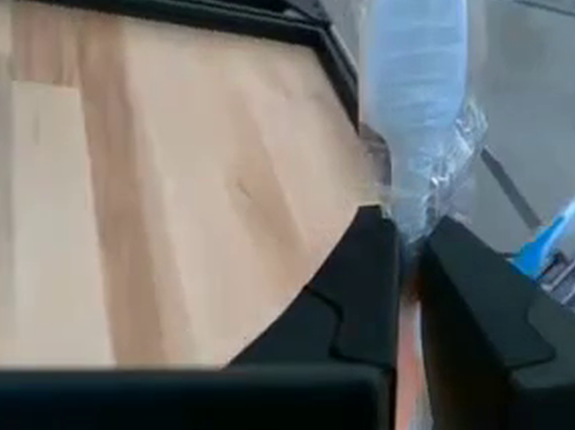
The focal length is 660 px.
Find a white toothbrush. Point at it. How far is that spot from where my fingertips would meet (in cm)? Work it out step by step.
Where the fingertips would meet: at (406, 234), depth ≈ 10.9 cm
White toothbrush: at (416, 11), depth ≈ 9.5 cm
Forward = object depth − fingertip depth = 9.5 − 10.9 = -1.4 cm
Right of the fingertips ≈ 0.0 cm
Down from the fingertips ≈ -3.5 cm
Distance = √(forward² + right² + down²) = √((-1.4)² + 0.0² + (-3.5)²) = 3.8 cm
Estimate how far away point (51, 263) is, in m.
0.35
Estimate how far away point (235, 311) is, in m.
0.37
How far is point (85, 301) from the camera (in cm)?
33.8
